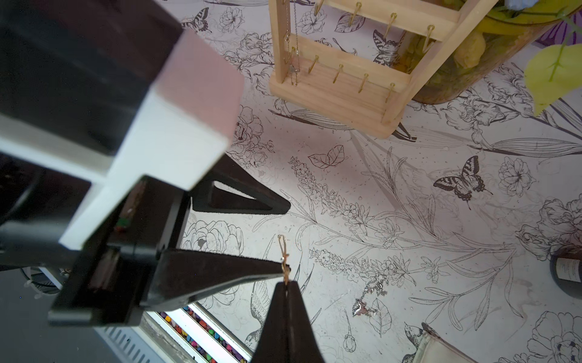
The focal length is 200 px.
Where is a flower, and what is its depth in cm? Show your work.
Position in the image: (516, 182)
Edges: (502, 190), (525, 162)
Span in pixels = sqrt((525 - 502)^2 + (190 - 162)^2) = 36 px
Actual span: about 6.2 cm
Depth = focal length * actual span / span in pixels = 200 * 6.2 / 36 = 34.4 cm
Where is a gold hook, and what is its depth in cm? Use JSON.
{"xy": [425, 48], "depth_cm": 22.1}
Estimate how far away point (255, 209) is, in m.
0.171
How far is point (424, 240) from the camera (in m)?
0.336
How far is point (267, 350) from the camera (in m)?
0.060
